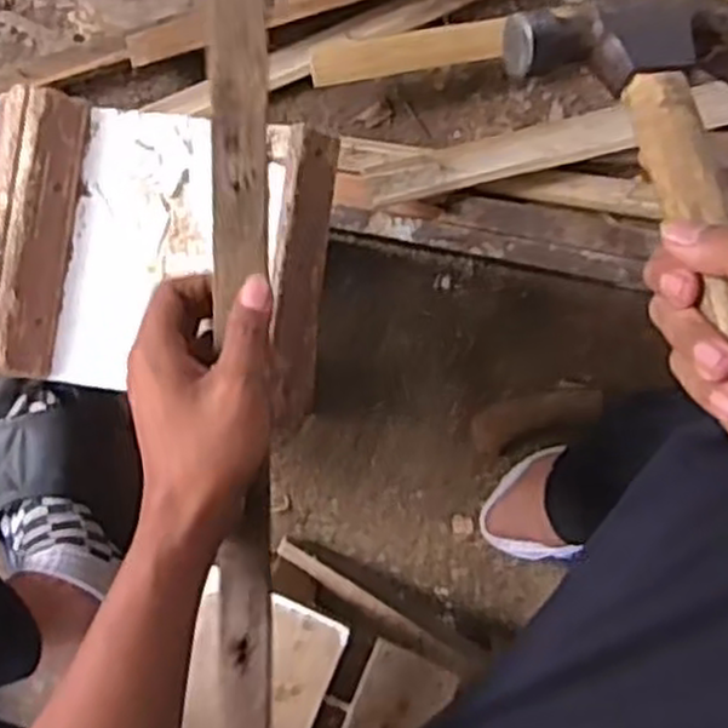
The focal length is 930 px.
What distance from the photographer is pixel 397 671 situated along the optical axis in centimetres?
61.1

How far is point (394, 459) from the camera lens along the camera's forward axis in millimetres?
870

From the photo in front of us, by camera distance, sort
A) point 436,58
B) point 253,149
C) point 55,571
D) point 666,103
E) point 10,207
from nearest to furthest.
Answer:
point 666,103, point 253,149, point 10,207, point 55,571, point 436,58

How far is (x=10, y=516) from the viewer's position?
0.82 m

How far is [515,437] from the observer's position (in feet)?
2.76

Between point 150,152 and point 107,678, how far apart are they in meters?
0.32

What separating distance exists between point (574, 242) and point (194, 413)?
1.634ft

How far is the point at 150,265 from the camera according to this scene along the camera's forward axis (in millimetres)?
575

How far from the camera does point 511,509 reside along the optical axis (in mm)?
786

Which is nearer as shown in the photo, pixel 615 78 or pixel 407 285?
pixel 615 78

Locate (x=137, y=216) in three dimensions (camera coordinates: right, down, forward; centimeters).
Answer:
(-14.3, -9.4, 57.8)

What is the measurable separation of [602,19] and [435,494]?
0.52 metres

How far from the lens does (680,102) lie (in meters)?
0.42

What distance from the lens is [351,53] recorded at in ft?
2.74

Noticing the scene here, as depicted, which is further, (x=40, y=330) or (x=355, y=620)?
(x=355, y=620)

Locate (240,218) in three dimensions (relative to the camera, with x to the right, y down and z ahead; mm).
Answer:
(-63, -74, 469)

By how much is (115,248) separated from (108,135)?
0.07 m

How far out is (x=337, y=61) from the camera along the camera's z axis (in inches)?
32.78

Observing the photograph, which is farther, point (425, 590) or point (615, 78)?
point (425, 590)

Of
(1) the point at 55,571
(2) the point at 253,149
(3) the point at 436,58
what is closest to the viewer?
(2) the point at 253,149

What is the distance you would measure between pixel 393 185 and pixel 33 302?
0.38 meters

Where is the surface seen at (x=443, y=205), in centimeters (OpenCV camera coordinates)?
(7.1, -14.4, 85.0)

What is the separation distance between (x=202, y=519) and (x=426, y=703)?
0.25 meters
